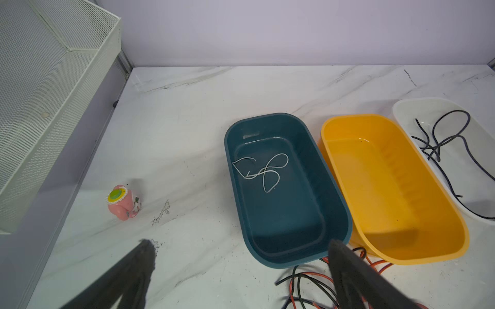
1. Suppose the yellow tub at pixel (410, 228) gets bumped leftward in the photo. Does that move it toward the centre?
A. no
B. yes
B.
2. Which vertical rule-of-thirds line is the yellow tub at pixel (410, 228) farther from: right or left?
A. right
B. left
B.
